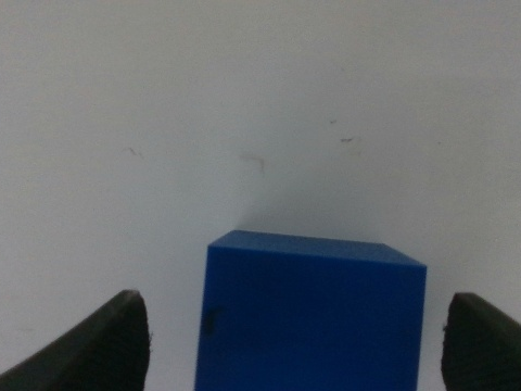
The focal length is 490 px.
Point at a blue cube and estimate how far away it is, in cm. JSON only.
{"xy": [315, 300], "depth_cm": 11.4}
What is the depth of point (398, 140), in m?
0.164
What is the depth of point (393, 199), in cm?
16.4
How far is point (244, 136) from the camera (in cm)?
16.8
